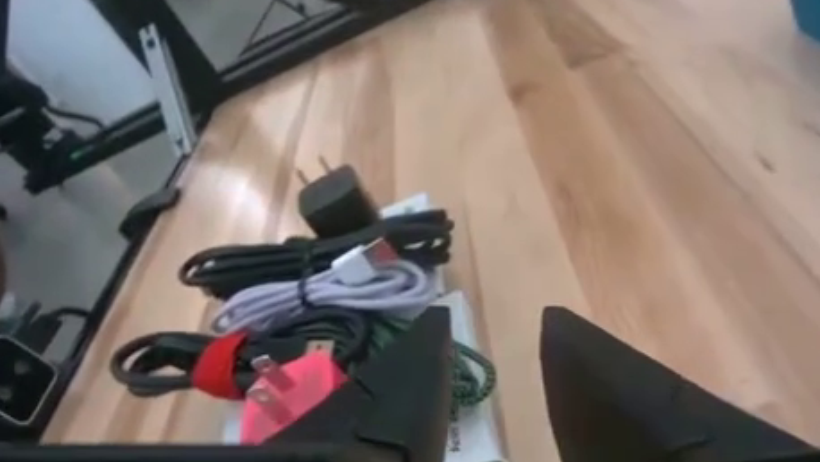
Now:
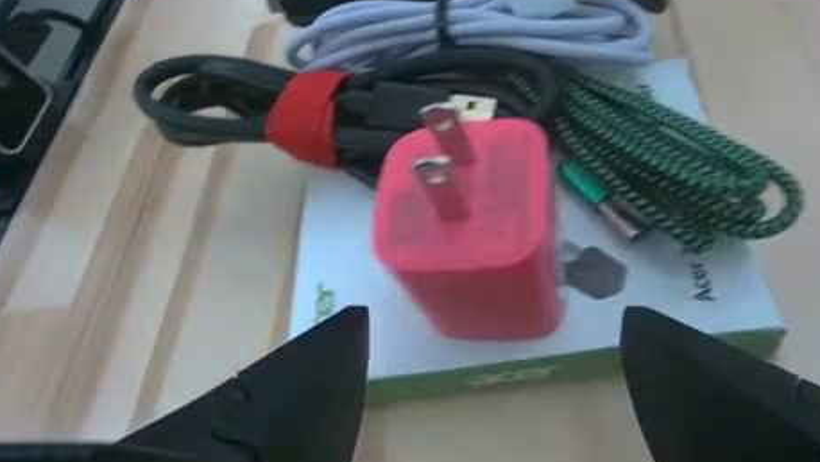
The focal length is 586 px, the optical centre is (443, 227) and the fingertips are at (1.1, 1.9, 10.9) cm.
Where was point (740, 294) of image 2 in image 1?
[473, 443]
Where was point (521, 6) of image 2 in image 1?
[346, 278]
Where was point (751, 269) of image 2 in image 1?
[481, 425]
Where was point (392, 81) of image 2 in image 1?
[270, 337]
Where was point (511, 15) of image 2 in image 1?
[340, 285]
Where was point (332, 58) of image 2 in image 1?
[240, 324]
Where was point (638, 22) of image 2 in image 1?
[417, 277]
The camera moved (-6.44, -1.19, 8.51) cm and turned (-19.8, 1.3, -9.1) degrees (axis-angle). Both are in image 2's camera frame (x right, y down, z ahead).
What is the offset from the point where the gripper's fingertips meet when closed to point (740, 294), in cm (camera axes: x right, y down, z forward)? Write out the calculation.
In image 1: (473, 443)
Lens distortion: small
With the camera's turn undone = (473, 443) rotated by (19.8, -1.3, 9.1) degrees = (441, 233)
Shift in x = 441 − 740 = -299 px
Pixels from centre = 441 − 443 = -2 px
Depth = (focal length × move right − pixels from centre × move ahead) / shift = (586 × (-6.44) − (-2) × 8.51) / (-299) = (-3773.84 − (-17.02)) / (-299) = -3756.82 / (-299) = 12.6 cm
Right of the camera = (x − centre x) × depth / focal length = (740 − 443) × 12.6 / 586 = 6.4 cm
Down from the camera = (y − centre y) × depth / focal length = (294 − 227) × 12.6 / 586 = 1.4 cm
From the fingertips = (right, down, depth) − fingertips = (6.4, 1.4, 12.6) − (1.1, 1.9, 10.9) = (5.3, -0.5, 1.7) cm
Would closing now pinch that exact spot? no
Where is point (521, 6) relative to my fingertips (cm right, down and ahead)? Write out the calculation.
In image 1: (346, 278)
Lens distortion: small
With the camera's turn undone = (346, 278) rotated by (19.8, -1.3, 9.1) degrees = (338, 54)
Shift in x = 338 − 521 = -183 px
Pixels from centre = 338 − 443 = -105 px
Depth = (focal length × move right − pixels from centre × move ahead) / shift = (586 × (-6.44) − (-105) × 8.51) / (-183) = (-3773.84 − (-893.55)) / (-183) = -2880.29 / (-183) = 15.7 cm
Right of the camera = (x − centre x) × depth / focal length = (521 − 443) × 15.7 / 586 = 2.1 cm
Down from the camera = (y − centre y) × depth / focal length = (6 − 227) × 15.7 / 586 = -5.9 cm
From the fingertips = (right, down, depth) − fingertips = (2.1, -5.9, 15.7) − (1.1, 1.9, 10.9) = (1.0, -7.8, 4.8) cm
Would closing now pinch that exact spot? no
